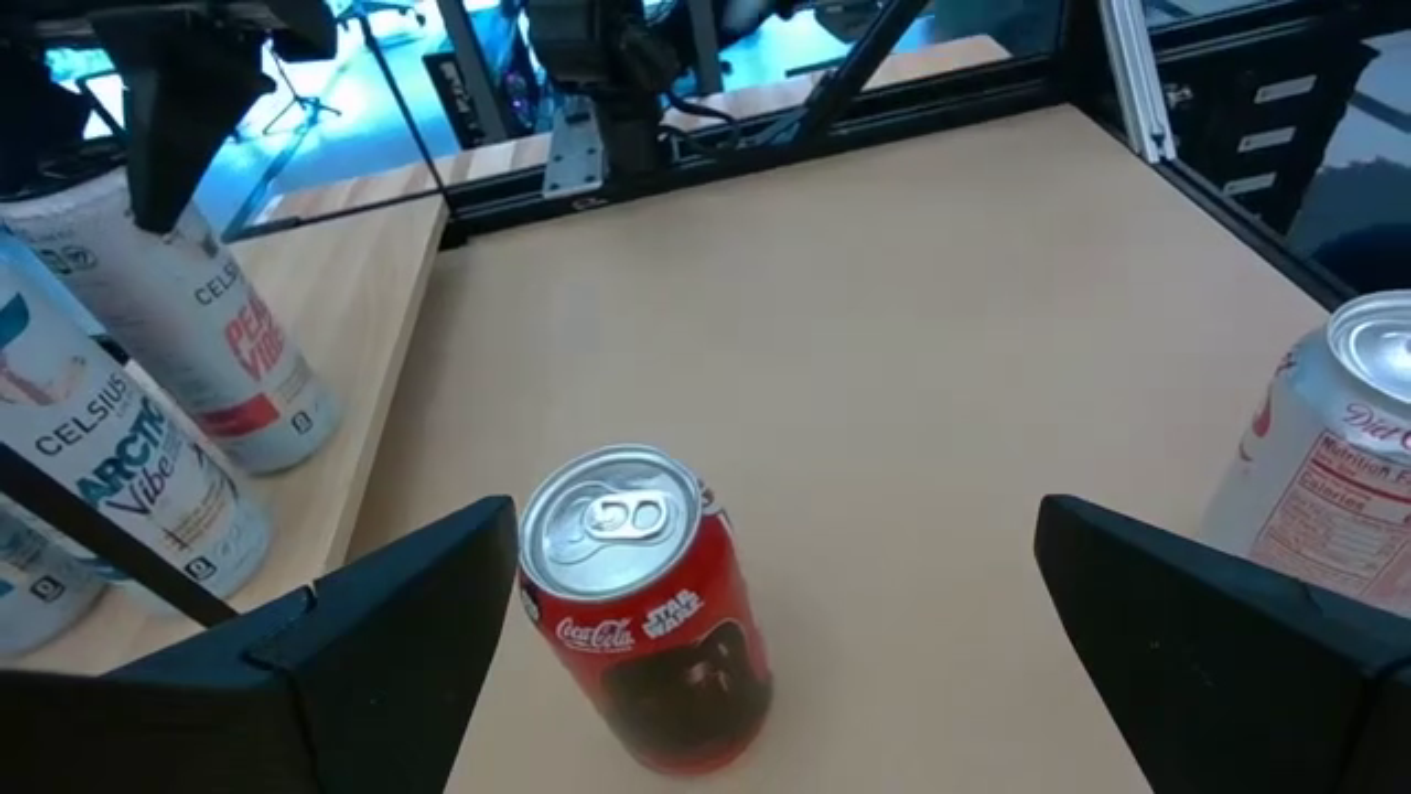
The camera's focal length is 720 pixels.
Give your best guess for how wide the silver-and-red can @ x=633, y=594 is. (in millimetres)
That'd be about 58 mm.
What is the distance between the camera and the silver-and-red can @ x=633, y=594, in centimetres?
It's roughly 19.3 cm from the lens.
